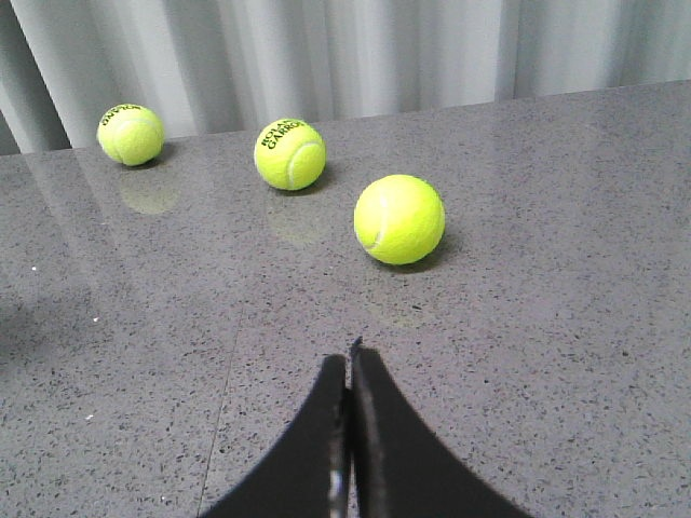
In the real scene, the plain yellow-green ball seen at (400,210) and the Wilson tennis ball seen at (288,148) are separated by 6.1 inches, point to point.
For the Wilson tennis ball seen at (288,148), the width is 2.6 inches.
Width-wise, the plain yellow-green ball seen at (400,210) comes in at 2.5 inches.
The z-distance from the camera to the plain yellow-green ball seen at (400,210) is 14.5 inches.
